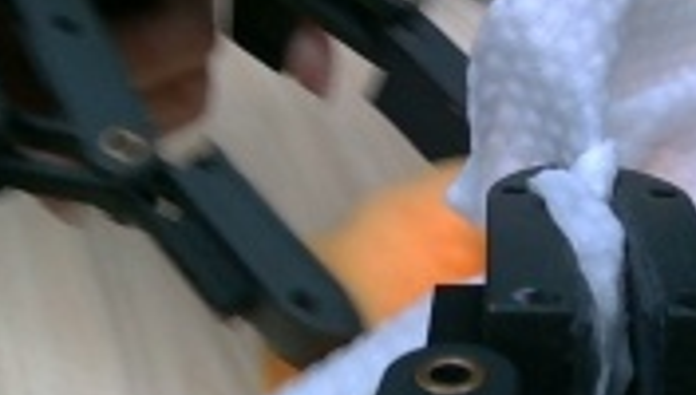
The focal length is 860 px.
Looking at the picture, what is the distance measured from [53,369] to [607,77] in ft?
0.642

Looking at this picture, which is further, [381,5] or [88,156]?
[381,5]

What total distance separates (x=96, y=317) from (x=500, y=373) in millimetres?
222

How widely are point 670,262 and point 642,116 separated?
54mm

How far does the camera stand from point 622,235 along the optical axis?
90 mm

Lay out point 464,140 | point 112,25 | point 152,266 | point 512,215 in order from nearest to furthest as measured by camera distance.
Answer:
1. point 512,215
2. point 464,140
3. point 112,25
4. point 152,266

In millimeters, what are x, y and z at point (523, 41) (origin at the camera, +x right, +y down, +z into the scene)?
(25, -23, 122)

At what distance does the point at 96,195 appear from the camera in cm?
14.1

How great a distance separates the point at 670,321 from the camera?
7.0cm

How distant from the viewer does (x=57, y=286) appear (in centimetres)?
28.3

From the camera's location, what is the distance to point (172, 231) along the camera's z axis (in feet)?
0.461

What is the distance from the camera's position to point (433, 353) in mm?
73

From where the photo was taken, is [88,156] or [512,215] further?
[88,156]

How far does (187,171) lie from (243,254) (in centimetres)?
1.5

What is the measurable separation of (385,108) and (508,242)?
3.50 inches

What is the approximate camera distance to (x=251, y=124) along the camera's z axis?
32.9 centimetres

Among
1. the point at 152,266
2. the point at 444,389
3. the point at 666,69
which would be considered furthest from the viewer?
the point at 152,266

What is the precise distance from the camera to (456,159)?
0.522 ft

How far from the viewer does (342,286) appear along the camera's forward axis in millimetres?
131

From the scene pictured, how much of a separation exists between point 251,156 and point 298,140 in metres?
0.018

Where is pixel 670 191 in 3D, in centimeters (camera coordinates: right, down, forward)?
(3.7, -0.1, 9.5)

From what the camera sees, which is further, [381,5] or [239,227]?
[381,5]

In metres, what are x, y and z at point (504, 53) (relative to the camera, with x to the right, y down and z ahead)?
(0.023, -0.021, 0.126)
